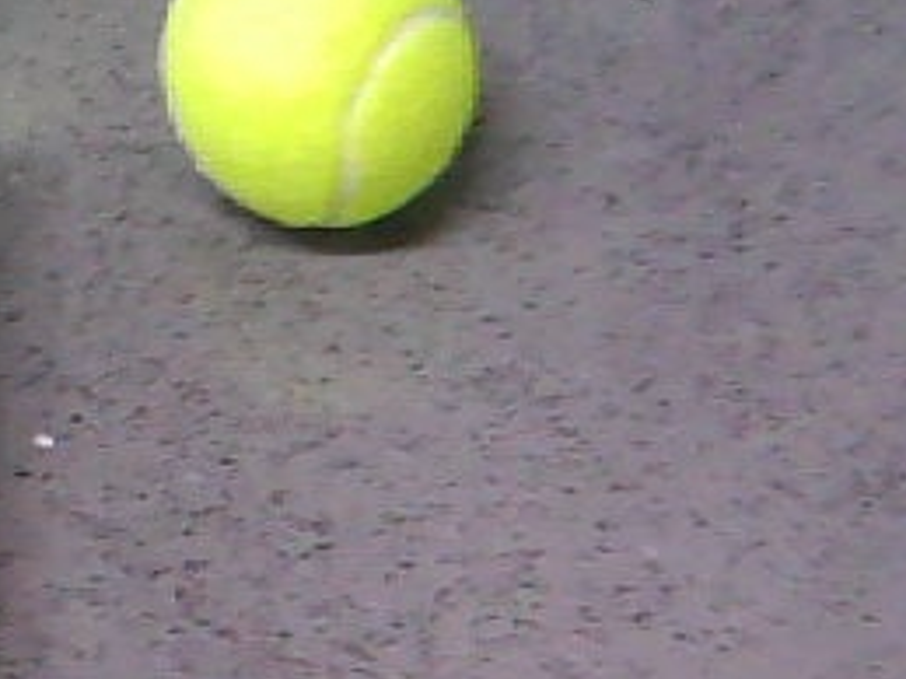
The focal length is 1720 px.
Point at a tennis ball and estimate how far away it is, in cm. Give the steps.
Location: (316, 57)
Endpoints: (162, 66), (477, 66)
Apparent size = 477 − 162 = 315 px
Actual size ≈ 6.6 cm
Distance from the camera = focal length × actual size / apparent size = 1720 × 6.6 / 315 = 36.0 cm
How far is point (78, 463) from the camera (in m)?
0.35
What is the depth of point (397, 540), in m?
0.34
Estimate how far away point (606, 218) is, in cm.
39.9
